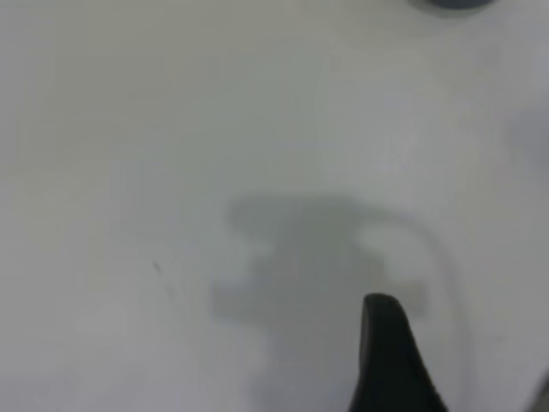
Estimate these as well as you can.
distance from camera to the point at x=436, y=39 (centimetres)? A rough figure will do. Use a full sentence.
Seen from the camera, the point at x=436, y=39 lies at a depth of 41 centimetres.

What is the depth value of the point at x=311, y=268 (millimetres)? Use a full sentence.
Seen from the camera, the point at x=311, y=268 lies at a depth of 416 millimetres.

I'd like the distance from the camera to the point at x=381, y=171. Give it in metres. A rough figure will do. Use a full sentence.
The estimated depth of the point at x=381, y=171 from the camera is 0.41 metres.

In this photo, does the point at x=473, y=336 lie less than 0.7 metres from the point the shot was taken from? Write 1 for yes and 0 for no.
1

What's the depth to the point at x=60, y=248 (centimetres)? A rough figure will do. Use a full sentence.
In camera coordinates, the point at x=60, y=248 has a depth of 44 centimetres.

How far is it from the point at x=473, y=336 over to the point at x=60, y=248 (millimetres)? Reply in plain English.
Straight-line distance, the point at x=473, y=336 to the point at x=60, y=248: 337 millimetres.

